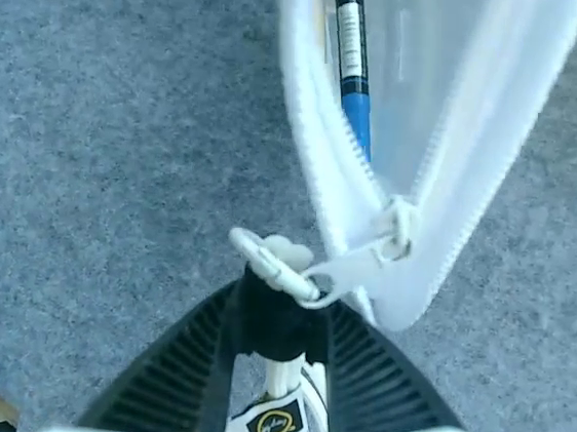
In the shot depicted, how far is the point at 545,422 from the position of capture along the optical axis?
22.1 centimetres

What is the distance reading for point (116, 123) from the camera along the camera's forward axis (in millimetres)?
274

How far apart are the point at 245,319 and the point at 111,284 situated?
15.6cm

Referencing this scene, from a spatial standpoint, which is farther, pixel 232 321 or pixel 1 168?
pixel 1 168

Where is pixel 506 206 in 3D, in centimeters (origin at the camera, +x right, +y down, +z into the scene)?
(11.8, -0.5, 24.7)

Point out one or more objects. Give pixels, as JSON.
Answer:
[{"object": "pen", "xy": [349, 37]}, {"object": "slider", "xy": [399, 223]}]

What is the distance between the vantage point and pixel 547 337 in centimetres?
23.0

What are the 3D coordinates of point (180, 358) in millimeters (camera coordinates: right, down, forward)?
(-22, 29, 96)

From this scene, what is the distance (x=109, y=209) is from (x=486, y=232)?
206mm

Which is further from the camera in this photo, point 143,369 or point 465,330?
point 465,330

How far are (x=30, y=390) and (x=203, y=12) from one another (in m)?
0.233

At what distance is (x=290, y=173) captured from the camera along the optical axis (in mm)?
259

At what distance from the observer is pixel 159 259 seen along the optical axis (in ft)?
0.826

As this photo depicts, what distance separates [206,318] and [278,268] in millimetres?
20

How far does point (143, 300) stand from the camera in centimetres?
24.7

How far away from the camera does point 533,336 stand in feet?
0.757

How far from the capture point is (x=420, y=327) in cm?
23.5

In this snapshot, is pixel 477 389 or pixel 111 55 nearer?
pixel 477 389
